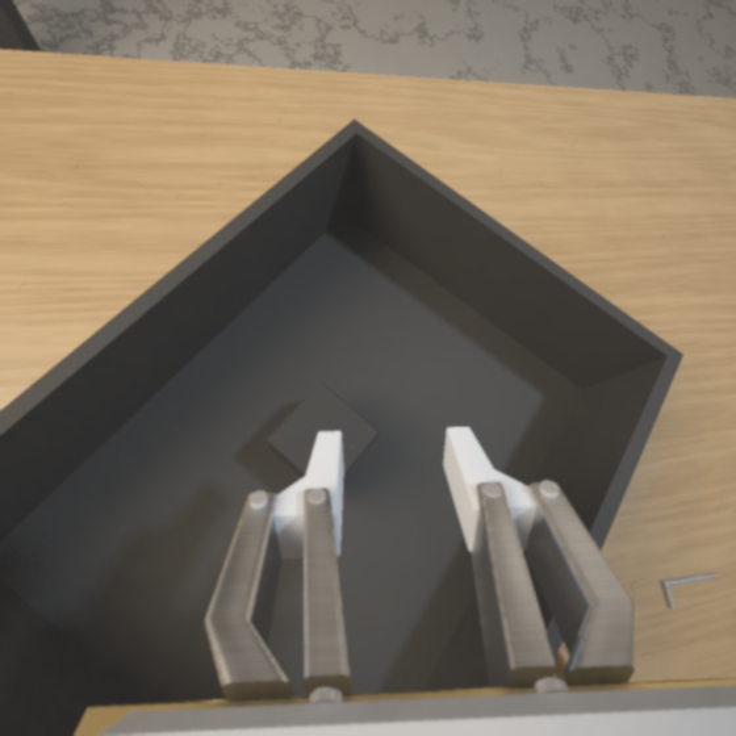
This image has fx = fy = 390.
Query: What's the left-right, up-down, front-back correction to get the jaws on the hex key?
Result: 18.9 cm to the right, then 14.5 cm down, then 4.2 cm forward
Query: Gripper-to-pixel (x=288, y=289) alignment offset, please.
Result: 5.8 cm to the left, then 1.1 cm up
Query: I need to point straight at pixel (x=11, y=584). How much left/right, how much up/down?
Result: 18.0 cm to the left, then 9.3 cm down
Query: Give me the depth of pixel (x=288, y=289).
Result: 26.1 cm
